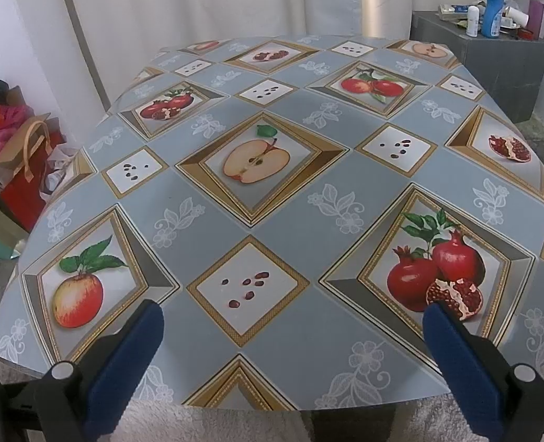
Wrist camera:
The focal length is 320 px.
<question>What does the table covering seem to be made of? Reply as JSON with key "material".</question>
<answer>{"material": "plastic or vinyl"}</answer>
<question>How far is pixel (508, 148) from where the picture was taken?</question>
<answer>287 mm.</answer>
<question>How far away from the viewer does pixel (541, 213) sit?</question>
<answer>225 mm.</answer>
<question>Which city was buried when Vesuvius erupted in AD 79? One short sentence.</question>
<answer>Pompeii was buried by the eruption.</answer>
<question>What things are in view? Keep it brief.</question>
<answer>Fruit-print tablecloth, two blue gripper fingers, red bag, bottles, pale curtain, grey carpet</answer>
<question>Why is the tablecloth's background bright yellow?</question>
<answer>It isn't; it's grey-blue.</answer>
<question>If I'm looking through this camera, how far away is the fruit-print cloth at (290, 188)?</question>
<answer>290 mm.</answer>
